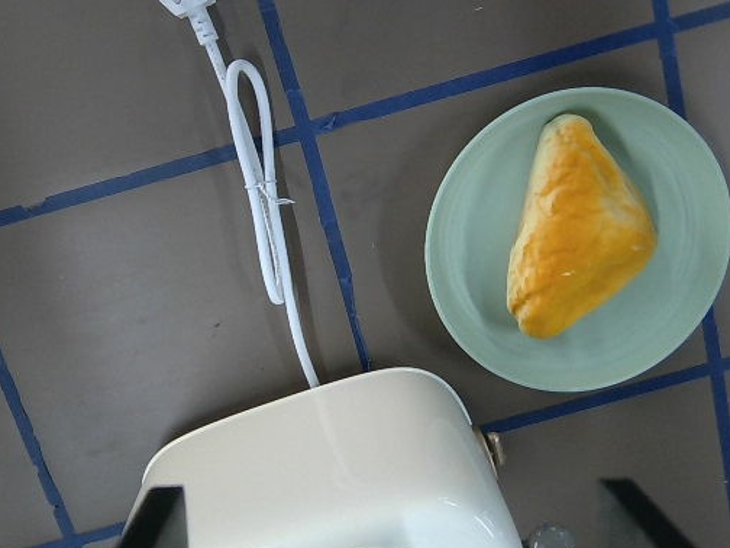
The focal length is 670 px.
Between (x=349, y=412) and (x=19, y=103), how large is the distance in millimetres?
283

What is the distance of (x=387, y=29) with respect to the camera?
0.414 m

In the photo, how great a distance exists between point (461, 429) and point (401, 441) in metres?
0.051

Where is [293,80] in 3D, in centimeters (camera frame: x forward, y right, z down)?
(41.8, -4.5, -12.2)

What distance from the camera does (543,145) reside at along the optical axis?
0.417 m

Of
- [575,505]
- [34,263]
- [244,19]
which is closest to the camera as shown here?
[244,19]

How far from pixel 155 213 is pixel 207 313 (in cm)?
7.6

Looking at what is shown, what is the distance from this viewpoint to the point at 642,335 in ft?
1.526

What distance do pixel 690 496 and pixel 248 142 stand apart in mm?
415

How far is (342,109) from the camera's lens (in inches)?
16.73

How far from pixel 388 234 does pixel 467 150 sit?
7.7 cm

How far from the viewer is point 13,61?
1.322 ft

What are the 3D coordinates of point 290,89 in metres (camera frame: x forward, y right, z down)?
(0.419, -0.047, -0.117)

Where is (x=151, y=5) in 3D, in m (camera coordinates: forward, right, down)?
(0.400, -0.131, -0.165)

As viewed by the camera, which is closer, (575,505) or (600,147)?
(600,147)

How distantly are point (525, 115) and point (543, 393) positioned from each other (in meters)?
0.198

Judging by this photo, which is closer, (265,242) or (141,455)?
(265,242)

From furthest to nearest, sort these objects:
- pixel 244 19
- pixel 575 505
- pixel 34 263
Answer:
pixel 575 505 > pixel 34 263 > pixel 244 19

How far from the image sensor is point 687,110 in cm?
44.1

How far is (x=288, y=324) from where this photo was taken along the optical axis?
0.459 meters

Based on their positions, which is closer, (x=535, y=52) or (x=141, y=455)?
(x=535, y=52)

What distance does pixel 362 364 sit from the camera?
1.544 ft

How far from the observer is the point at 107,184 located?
42.6 cm
